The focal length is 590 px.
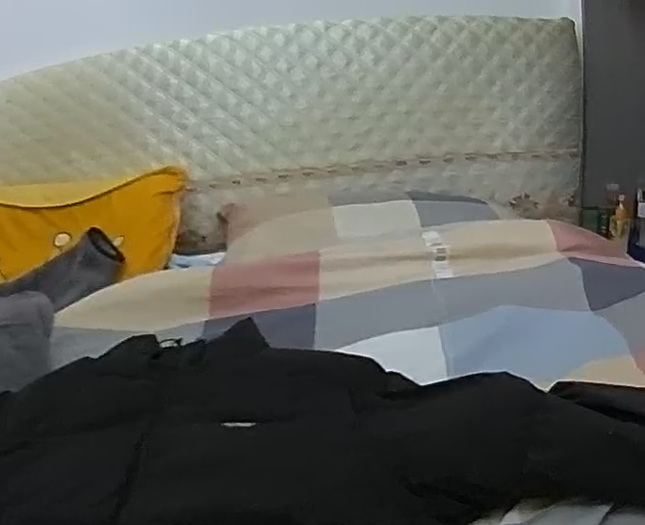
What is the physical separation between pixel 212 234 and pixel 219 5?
0.580 meters

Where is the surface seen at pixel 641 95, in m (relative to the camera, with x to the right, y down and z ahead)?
(0.847, -0.483, 1.395)

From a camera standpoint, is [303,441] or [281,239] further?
[281,239]

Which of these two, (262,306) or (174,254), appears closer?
(262,306)

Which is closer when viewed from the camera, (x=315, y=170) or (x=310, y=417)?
(x=310, y=417)

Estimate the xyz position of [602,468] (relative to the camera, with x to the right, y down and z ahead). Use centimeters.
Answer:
(25.2, 17.6, 46.3)

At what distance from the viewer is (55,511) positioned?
1.587 feet

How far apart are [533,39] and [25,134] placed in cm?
127.3

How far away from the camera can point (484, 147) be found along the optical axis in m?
1.404

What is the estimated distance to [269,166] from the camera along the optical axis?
4.597ft

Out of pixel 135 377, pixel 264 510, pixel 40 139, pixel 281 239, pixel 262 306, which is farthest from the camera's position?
pixel 40 139

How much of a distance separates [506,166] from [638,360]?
80.1cm

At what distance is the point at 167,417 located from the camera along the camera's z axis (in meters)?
0.626

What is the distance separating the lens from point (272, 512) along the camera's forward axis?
46.5 cm

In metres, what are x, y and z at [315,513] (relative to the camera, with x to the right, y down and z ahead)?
(-0.006, 0.211, 0.469)

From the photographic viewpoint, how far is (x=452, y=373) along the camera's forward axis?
0.730 m

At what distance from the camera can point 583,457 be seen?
47.3cm

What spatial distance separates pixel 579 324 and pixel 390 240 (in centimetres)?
40.9

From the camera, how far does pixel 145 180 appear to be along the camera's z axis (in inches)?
50.55

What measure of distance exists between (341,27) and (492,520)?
3.803ft

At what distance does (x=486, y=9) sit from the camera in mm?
1391

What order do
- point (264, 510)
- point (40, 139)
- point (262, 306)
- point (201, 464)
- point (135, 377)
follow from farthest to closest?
1. point (40, 139)
2. point (262, 306)
3. point (135, 377)
4. point (201, 464)
5. point (264, 510)

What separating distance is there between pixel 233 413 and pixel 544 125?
113.5 cm
